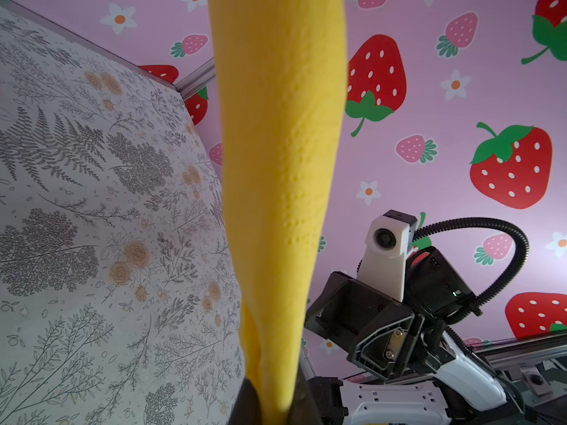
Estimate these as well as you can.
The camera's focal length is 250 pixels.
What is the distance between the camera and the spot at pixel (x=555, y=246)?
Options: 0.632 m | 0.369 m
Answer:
0.632 m
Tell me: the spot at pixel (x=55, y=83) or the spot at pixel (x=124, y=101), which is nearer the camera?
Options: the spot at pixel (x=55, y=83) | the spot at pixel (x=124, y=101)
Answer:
the spot at pixel (x=55, y=83)
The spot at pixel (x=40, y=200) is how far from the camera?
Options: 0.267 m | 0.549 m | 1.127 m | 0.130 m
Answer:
0.267 m
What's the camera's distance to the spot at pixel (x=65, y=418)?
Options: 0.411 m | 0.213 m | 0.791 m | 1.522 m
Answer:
0.213 m
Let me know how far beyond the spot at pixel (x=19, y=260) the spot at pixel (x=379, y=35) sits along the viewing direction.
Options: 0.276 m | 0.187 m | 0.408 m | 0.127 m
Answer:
0.408 m
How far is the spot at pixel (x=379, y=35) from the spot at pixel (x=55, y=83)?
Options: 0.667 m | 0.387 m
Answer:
0.667 m
